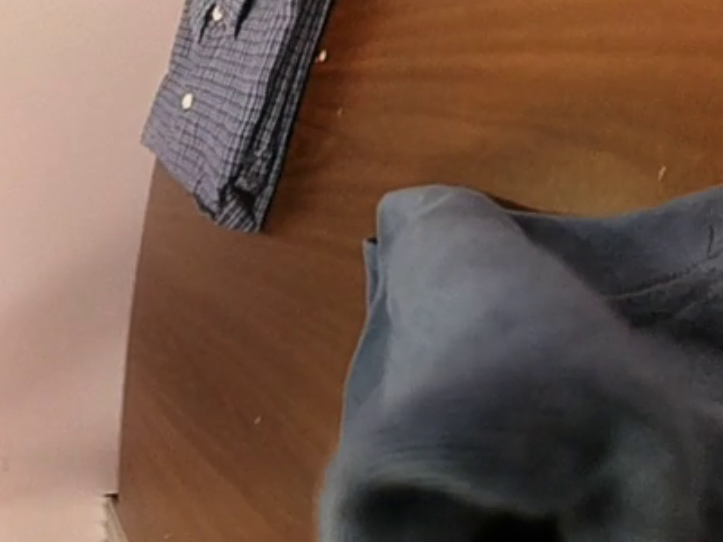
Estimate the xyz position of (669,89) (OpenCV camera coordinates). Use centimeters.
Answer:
(10.2, -6.3, 18.2)

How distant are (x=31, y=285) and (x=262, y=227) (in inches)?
16.66

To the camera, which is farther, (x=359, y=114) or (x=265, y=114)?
(x=265, y=114)

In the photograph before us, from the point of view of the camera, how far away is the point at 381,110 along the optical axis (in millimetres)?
313

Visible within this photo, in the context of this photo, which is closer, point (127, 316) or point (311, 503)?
point (311, 503)

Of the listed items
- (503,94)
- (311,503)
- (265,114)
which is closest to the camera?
(503,94)

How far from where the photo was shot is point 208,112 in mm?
432

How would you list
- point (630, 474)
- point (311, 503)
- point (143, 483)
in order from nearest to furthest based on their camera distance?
point (630, 474) < point (311, 503) < point (143, 483)

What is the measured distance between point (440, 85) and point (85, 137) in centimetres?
55.0

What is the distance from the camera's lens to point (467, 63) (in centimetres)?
26.4

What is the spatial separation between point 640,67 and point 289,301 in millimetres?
240

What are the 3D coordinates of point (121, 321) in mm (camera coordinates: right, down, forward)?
(-303, 61, 732)

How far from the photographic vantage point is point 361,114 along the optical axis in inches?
12.87

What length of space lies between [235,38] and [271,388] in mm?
250

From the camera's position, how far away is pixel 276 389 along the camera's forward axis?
36.7 centimetres

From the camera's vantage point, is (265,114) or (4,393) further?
(4,393)

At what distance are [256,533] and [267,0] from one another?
0.358 metres

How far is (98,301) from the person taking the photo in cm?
71.8

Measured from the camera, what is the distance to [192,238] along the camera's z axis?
511mm

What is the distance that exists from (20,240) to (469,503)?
706 mm

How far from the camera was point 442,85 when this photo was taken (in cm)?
27.6

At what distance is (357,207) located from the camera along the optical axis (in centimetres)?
31.8

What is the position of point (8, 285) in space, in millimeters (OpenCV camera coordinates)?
(-421, 14, 646)
